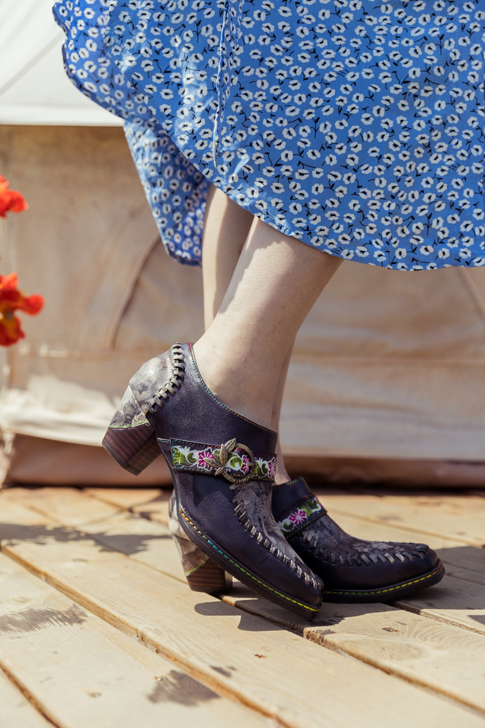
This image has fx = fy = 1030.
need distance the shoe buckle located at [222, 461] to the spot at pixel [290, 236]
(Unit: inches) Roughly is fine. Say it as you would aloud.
eight inches

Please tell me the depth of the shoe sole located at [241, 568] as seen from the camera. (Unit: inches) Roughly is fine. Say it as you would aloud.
thirty-six inches

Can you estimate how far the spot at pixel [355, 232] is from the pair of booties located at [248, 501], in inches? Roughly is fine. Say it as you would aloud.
eleven inches

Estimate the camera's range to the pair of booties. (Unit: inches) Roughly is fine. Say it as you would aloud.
thirty-seven inches

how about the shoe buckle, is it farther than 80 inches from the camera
no

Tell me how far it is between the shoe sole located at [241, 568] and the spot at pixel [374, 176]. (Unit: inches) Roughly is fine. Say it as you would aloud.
fifteen inches

